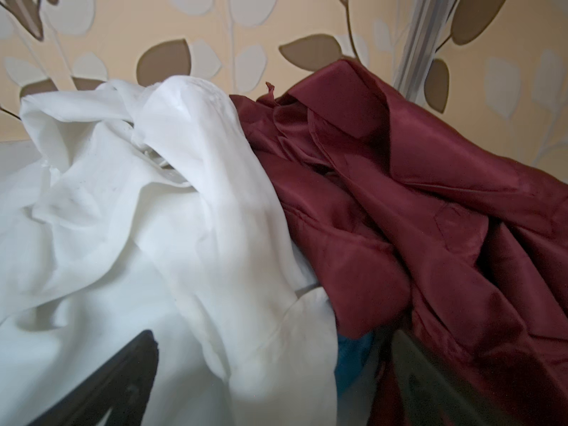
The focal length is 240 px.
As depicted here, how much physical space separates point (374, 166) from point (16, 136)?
57.3cm

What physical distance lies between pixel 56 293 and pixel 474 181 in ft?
0.85

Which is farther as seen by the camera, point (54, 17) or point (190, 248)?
point (54, 17)

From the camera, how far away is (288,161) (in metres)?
0.19

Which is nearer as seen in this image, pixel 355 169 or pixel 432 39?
pixel 355 169

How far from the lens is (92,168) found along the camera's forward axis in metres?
0.17

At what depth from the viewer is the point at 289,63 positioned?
41.5cm

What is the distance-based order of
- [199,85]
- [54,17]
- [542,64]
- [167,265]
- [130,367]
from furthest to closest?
[54,17], [542,64], [199,85], [167,265], [130,367]

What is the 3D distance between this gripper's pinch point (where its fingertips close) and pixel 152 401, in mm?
80

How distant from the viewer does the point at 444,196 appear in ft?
0.56

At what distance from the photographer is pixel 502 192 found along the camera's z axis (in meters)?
0.15

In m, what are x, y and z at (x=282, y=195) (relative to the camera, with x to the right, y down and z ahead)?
(-0.001, -0.012, 0.167)

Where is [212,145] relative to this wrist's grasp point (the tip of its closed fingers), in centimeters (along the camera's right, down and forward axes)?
(-3.9, -8.8, 5.0)

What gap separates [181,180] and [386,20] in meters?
0.43

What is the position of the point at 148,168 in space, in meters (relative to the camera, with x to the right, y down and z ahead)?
(-0.087, -0.027, 0.148)

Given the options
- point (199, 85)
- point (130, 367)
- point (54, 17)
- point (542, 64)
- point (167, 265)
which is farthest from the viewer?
point (54, 17)

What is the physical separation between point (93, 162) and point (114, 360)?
15.5 cm

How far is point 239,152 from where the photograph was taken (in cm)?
15.6

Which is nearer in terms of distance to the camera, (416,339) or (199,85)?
(416,339)

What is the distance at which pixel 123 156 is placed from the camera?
156 millimetres

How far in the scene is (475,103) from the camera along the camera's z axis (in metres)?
0.34

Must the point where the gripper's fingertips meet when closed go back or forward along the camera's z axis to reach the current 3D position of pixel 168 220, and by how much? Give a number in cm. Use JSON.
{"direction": "forward", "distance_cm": 4.6}

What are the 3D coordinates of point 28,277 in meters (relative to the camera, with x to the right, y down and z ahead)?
(-0.150, 0.035, 0.133)

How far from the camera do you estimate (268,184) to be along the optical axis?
160 millimetres

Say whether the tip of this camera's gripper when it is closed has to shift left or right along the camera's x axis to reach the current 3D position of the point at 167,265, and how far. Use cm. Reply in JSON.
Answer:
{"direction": "left", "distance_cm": 6.1}

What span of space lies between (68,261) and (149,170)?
0.231ft

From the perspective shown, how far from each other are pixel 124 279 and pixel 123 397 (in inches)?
3.28
